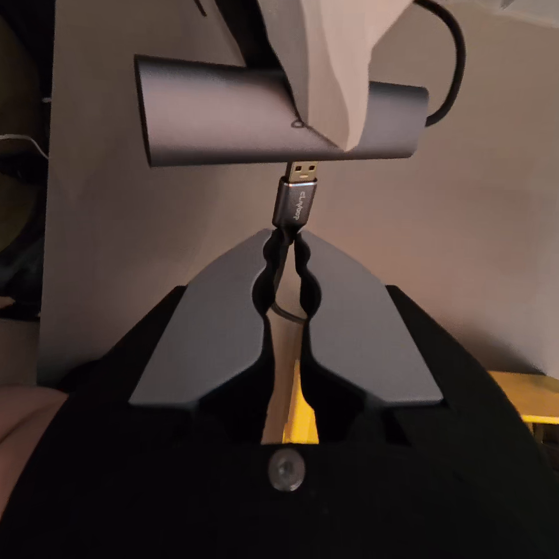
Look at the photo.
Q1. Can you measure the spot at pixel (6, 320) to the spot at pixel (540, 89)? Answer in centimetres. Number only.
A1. 63.4

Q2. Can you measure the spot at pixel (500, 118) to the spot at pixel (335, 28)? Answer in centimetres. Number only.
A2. 31.4

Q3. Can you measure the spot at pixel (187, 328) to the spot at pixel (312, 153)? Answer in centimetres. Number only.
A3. 7.3

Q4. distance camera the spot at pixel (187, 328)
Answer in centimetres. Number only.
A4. 8.4

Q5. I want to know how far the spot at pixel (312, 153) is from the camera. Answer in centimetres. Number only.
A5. 11.0

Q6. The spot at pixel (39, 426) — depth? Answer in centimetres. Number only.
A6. 23.4

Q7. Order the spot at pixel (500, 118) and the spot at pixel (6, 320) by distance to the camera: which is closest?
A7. spot at pixel (500, 118)

